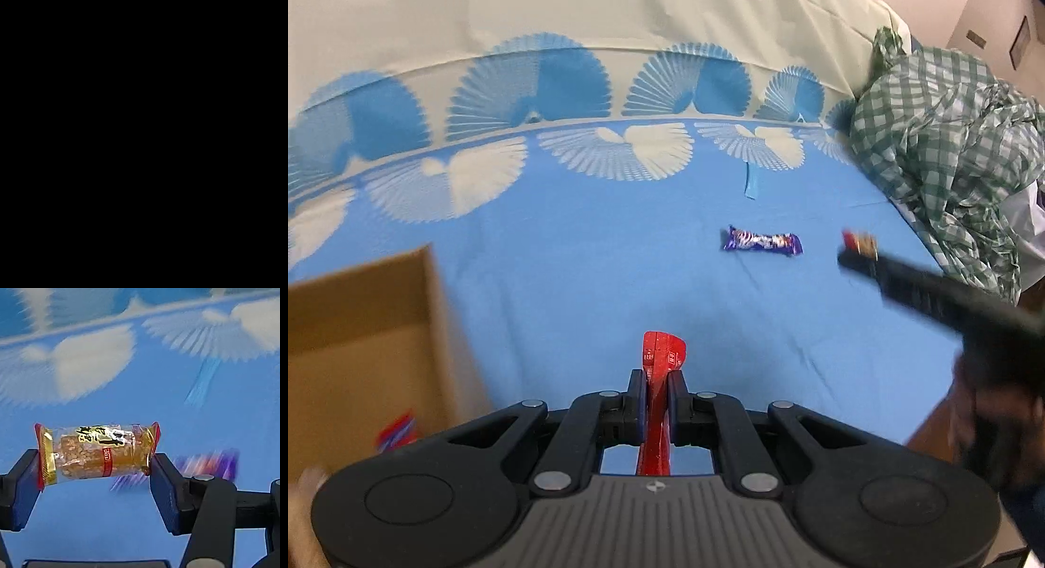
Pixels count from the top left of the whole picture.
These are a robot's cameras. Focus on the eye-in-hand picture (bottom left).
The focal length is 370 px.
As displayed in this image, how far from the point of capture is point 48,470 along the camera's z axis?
13.5 centimetres

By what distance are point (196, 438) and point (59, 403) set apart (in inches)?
7.27

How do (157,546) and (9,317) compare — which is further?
(9,317)

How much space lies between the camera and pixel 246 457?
0.38 metres

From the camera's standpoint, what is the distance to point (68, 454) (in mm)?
140

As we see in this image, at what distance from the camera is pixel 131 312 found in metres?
0.58

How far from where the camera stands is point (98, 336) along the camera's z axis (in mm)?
566

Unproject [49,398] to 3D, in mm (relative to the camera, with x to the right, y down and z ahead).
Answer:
(-120, -38, 485)

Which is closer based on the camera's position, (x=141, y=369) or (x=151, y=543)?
(x=151, y=543)

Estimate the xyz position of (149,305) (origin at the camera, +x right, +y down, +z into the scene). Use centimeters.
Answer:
(1.7, -19.7, 58.2)

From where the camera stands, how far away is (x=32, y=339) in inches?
22.02

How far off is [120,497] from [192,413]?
0.461 feet

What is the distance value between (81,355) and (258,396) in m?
0.26

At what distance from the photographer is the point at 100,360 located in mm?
534

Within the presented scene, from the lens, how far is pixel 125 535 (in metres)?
0.33

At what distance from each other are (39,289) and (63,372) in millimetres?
139
